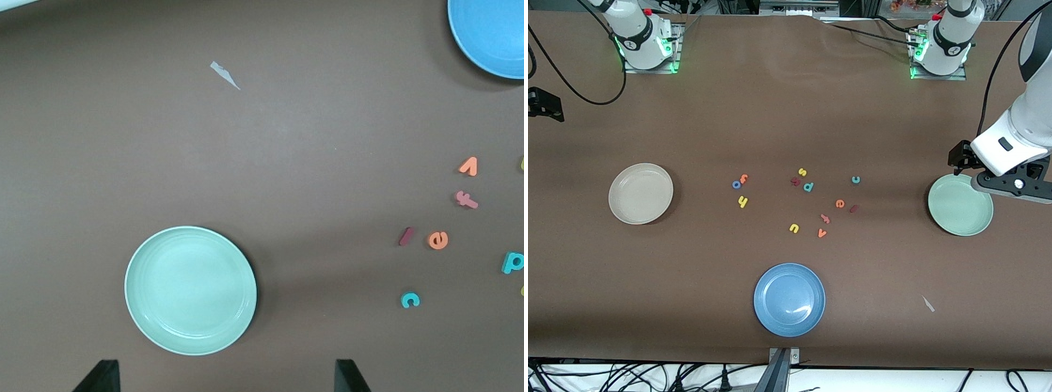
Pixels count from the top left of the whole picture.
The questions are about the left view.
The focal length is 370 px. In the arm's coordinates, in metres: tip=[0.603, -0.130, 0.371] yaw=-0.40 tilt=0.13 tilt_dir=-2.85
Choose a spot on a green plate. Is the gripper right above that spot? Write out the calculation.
Green plate: pixel (190, 290)
Spot straight below the gripper: (270, 228)
Gap right in the image ≈ -0.121 m
Gap up in the image ≈ -0.094 m
Image right, in the arm's axes = (cos(yaw), sin(yaw)) = (cos(-0.40), sin(-0.40)) = (0.921, -0.389)
Image up, in the arm's axes = (-sin(yaw), cos(yaw)) = (0.389, 0.921)
Move = gap right * image right + gap up * image up = -0.121 * (0.921, -0.389) + (-0.094) * (0.389, 0.921) = (-0.148, -0.040) m
New position = tip + move = (0.603, -0.130) + (-0.148, -0.040) = (0.455, -0.170) m
Distance to move = sqrt((-0.148)^2 + (-0.040)^2) = 0.153 m
Lined up (within 0.02 m)? 0.153 >= 0.02, so no
